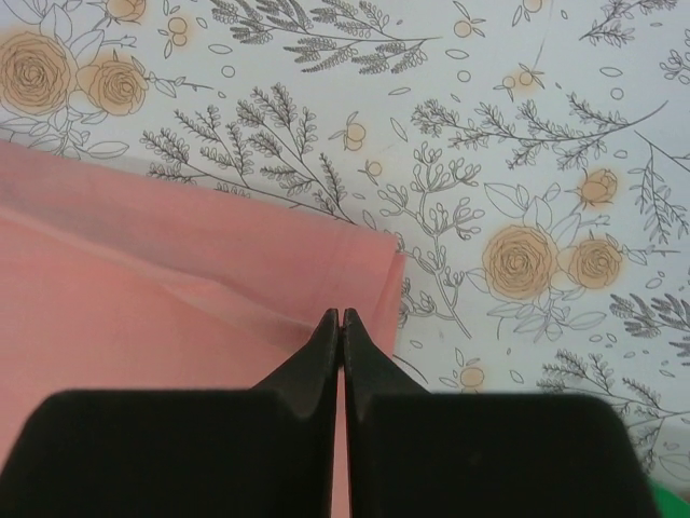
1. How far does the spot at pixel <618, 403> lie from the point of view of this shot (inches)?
9.0 in
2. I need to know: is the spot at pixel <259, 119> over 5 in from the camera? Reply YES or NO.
YES
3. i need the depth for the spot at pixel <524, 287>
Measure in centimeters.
22.1 cm
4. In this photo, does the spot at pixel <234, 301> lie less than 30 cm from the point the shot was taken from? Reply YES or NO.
YES
